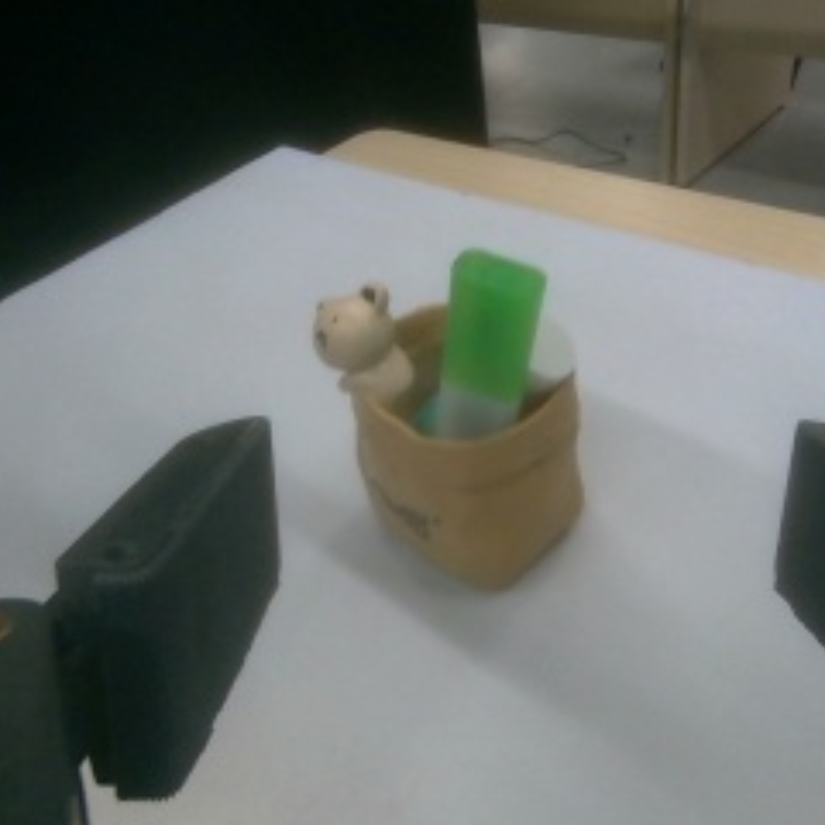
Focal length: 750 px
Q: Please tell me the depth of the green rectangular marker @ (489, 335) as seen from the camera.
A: approximately 198 mm
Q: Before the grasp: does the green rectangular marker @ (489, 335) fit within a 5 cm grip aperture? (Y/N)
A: Y
